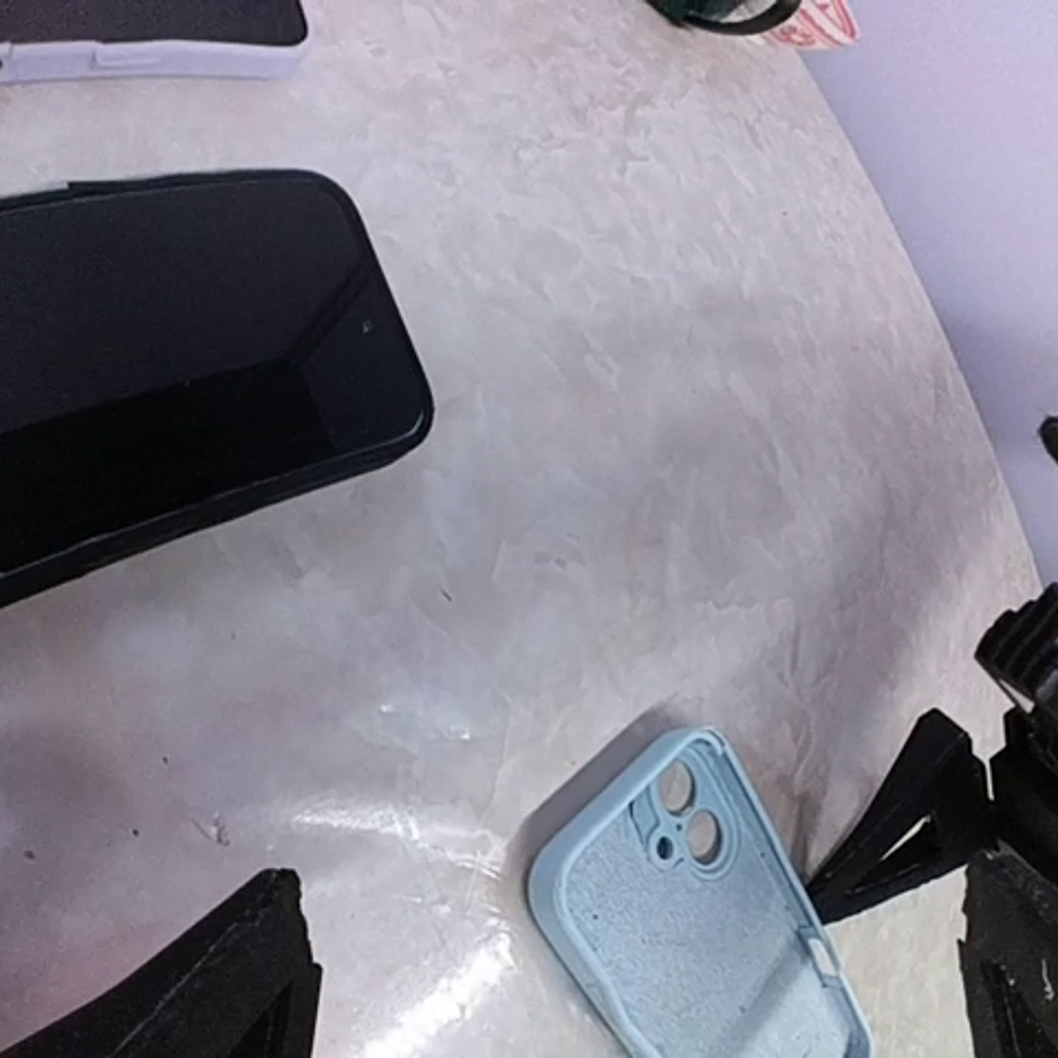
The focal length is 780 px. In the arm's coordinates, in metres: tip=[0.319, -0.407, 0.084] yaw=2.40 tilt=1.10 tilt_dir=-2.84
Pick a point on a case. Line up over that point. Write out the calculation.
Case: at (679, 915)
Going straight down, the gripper lands at: (383, 890)
Error right in the image ≈ 0.089 m
Error up in the image ≈ -0.009 m
Image right, in the arm's axes = (cos(yaw), sin(yaw)) = (cos(2.40), sin(2.40)) = (-0.737, 0.675)
Image up, in the arm's axes = (-sin(yaw), cos(yaw)) = (-0.675, -0.737)
Move = error right · image right + error up · image up = 0.089 · (-0.737, 0.675) + (-0.009) · (-0.675, -0.737) = (-0.060, 0.067) m
Goal = tip + move = (0.319, -0.407) + (-0.060, 0.067) = (0.259, -0.340) m
Distance to move = √((-0.060)² + 0.067²) = 0.090 m
Lined up already (within 0.02 m)? 0.090 ≥ 0.02, so no
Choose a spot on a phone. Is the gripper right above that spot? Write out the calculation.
Phone: at (162, 358)
Going straight down, the gripper lands at: (383, 890)
Error right in the image ≈ -0.065 m
Error up in the image ≈ 0.092 m
Image right, in the arm's axes = (cos(yaw), sin(yaw)) = (cos(2.40), sin(2.40)) = (-0.737, 0.675)
Image up, in the arm's axes = (-sin(yaw), cos(yaw)) = (-0.675, -0.737)
Move = error right · image right + error up · image up = -0.065 · (-0.737, 0.675) + 0.092 · (-0.675, -0.737) = (-0.014, -0.112) m
Goal = tip + move = (0.319, -0.407) + (-0.014, -0.112) = (0.305, -0.519) m
Distance to move = √((-0.014)² + (-0.112)²) = 0.113 m
Lined up (within 0.02 m)? 0.113 ≥ 0.02, so no
